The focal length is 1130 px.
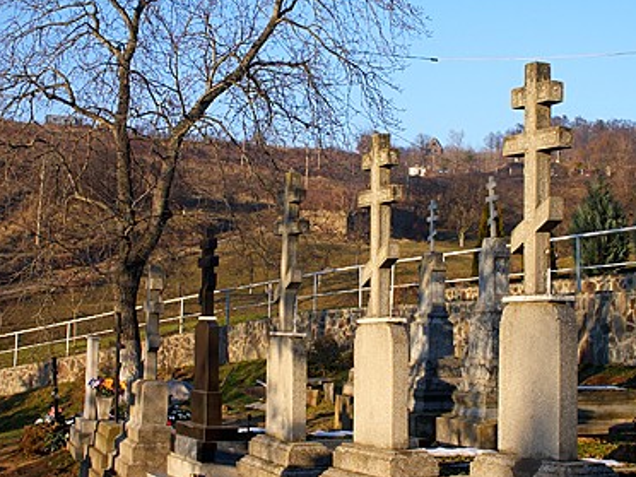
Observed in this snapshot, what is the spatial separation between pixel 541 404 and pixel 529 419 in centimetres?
14

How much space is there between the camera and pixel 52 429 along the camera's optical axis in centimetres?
2153

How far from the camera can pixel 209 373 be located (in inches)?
504

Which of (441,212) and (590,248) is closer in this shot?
(590,248)

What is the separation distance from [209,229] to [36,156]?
7421mm

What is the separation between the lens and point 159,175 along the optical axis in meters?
20.9

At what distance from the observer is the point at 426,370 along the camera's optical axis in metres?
16.2

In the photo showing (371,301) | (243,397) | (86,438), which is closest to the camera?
(371,301)

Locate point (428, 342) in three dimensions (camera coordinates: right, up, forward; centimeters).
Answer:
(162, -153, 1655)

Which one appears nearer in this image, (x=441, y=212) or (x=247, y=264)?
(x=247, y=264)

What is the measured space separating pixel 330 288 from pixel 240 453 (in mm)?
29309

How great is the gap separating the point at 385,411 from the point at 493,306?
7.13 m

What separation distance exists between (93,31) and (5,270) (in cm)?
3289

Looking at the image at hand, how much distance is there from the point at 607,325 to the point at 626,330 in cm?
56

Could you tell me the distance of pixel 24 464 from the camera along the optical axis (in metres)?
20.2

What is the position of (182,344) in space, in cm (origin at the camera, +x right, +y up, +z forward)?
(-375, -292, 3123)

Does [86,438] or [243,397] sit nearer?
[86,438]

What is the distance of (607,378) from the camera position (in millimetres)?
18405

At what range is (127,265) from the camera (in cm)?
2065

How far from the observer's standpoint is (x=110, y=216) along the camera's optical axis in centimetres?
2037

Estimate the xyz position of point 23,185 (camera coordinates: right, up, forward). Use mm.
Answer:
(-5263, 946, 20312)

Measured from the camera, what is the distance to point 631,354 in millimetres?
19417

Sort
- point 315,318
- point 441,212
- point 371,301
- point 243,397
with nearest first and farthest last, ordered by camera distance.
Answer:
point 371,301 < point 243,397 < point 315,318 < point 441,212
